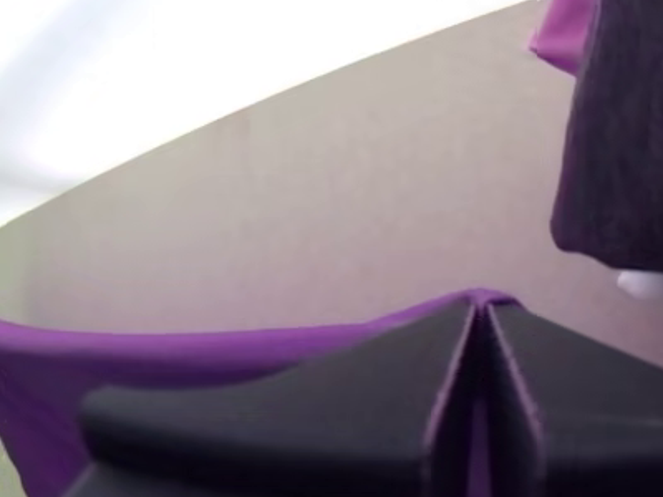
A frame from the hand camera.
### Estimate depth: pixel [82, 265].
49.8 cm

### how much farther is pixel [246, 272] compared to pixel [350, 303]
5.1 cm

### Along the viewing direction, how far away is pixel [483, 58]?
27.3 cm

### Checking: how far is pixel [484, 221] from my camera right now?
26.6 cm

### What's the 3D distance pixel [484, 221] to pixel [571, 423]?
23.1 cm

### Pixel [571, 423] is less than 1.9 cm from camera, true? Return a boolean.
false

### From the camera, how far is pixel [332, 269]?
31.9 cm

